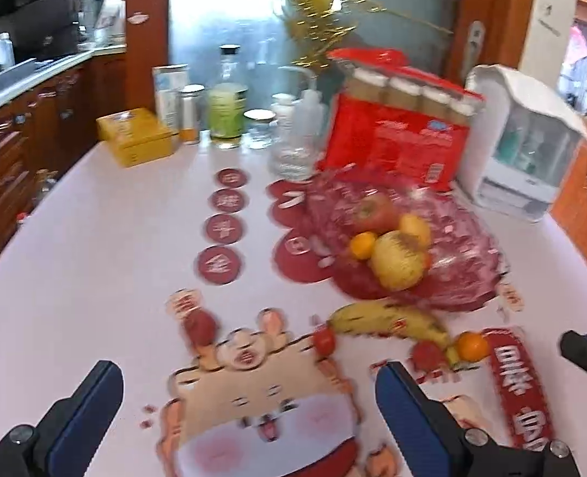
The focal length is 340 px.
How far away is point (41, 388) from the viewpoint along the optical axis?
0.720 feet

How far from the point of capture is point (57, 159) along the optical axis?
1413 mm

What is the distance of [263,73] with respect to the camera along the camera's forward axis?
0.639 metres

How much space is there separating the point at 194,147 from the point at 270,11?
32.9cm

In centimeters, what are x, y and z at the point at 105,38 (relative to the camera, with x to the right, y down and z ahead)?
(-118.0, -139.9, 170.3)

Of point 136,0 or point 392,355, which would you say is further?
point 136,0

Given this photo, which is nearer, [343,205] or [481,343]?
[481,343]

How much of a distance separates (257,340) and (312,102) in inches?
17.77

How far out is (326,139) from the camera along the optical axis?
56.1 cm

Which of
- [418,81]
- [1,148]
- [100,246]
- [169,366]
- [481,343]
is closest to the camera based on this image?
[169,366]

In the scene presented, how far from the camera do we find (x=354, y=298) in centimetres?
37.9

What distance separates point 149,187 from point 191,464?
16.06 inches

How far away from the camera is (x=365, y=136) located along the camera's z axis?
0.532 m

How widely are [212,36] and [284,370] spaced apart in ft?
2.081

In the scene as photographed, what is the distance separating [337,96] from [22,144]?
4.600 feet

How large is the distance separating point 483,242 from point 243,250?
1.074 ft

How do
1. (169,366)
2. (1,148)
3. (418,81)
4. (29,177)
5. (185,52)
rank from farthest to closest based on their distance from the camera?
(29,177) → (1,148) → (185,52) → (418,81) → (169,366)

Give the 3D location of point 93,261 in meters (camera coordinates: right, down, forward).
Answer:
(-0.240, 0.023, 0.352)

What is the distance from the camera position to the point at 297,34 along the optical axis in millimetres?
601

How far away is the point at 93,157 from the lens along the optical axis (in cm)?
54.3

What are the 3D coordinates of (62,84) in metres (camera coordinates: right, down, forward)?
(-1.175, -0.872, 1.337)

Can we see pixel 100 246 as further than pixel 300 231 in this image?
No

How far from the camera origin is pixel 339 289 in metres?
0.386
